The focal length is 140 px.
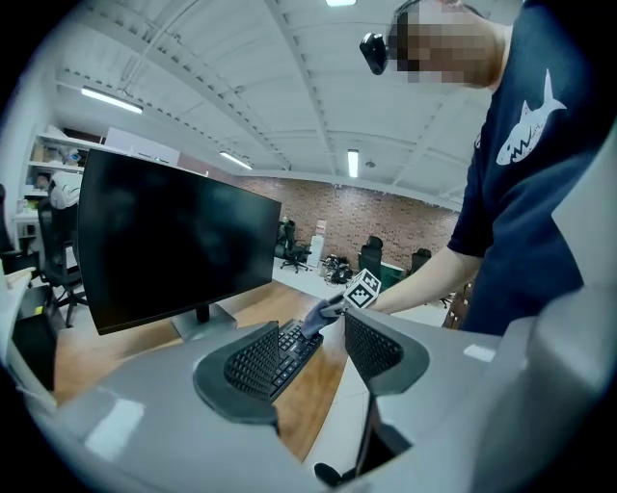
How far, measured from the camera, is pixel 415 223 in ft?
11.567

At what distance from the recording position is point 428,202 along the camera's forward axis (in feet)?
10.903

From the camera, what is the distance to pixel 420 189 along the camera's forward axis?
3.327m

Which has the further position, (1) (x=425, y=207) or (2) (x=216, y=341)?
(1) (x=425, y=207)

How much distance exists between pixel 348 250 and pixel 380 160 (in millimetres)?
2486

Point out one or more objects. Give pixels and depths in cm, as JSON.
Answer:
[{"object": "keyboard", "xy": [288, 348], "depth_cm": 37.5}]

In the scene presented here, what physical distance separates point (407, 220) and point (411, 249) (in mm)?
841

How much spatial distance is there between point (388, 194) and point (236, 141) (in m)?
4.336

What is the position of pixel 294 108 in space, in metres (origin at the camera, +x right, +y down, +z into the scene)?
(-0.242, -2.142, 1.830)

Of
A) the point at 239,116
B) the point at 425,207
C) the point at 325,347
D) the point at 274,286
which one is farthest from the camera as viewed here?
the point at 425,207

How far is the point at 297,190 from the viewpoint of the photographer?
4407 mm

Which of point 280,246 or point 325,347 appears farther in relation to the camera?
point 280,246

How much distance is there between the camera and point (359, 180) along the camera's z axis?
3.826 m

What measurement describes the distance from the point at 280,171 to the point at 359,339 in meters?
5.082

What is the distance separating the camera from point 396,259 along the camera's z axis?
12.112 feet

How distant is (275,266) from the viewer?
3.369 metres

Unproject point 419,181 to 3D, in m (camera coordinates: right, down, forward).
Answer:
(2.901, -1.600, 3.135)

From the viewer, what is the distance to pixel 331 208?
13.639 feet
